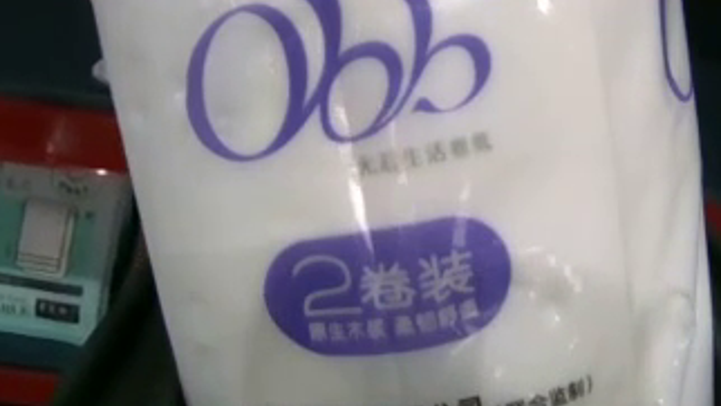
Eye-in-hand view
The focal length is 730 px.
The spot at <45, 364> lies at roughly 28.9 inches from the camera.
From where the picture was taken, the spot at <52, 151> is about 17.6 inches away.
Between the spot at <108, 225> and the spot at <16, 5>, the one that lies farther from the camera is the spot at <108, 225>.
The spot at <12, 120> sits 17.2 inches from the camera.
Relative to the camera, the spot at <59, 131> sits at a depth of 17.4 inches.
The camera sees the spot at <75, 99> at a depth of 17.3 inches.
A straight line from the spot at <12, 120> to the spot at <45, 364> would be 15.0 inches long.
